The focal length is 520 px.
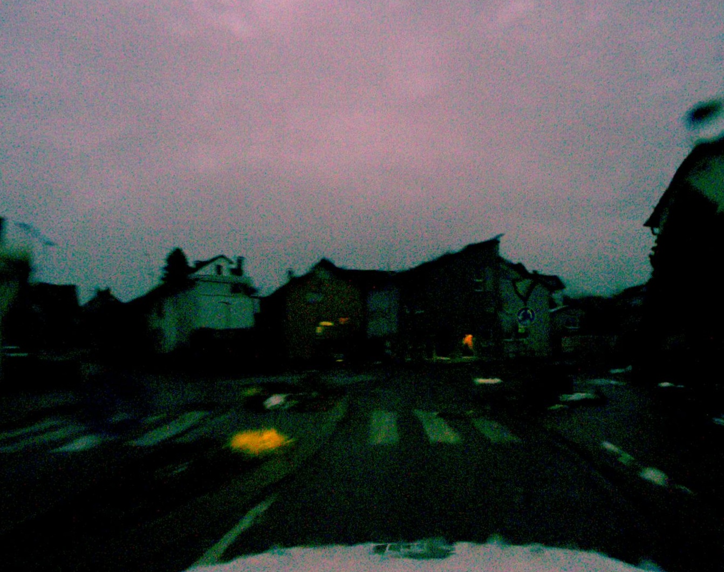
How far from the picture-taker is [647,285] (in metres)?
17.8

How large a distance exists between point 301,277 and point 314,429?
5065 cm

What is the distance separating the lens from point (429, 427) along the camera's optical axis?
9352mm

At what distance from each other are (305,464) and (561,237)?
1120 centimetres

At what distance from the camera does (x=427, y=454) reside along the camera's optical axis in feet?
23.5

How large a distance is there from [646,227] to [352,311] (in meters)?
42.4

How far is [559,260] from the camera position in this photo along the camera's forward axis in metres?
14.9

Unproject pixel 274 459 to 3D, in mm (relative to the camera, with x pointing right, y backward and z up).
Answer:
(-1080, -6425, -2134)

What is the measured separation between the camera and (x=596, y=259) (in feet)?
48.8

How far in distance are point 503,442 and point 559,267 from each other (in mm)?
8533

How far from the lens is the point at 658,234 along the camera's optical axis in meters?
17.7

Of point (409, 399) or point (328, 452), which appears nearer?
point (328, 452)

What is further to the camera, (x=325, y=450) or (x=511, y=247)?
(x=511, y=247)

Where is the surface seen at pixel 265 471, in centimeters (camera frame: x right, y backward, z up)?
(-114, -615, -218)

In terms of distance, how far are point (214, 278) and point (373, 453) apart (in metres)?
38.4

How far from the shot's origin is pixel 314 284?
197 feet

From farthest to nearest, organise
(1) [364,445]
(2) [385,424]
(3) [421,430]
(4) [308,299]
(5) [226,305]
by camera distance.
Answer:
(4) [308,299] → (5) [226,305] → (2) [385,424] → (3) [421,430] → (1) [364,445]

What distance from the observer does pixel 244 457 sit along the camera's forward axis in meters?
6.69

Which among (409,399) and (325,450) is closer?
(325,450)

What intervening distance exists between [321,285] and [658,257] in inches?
1773

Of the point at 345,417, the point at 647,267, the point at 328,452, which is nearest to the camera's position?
the point at 328,452

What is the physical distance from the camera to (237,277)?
159 ft

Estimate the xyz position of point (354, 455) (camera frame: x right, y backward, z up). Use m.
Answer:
(-0.10, -7.12, -2.33)
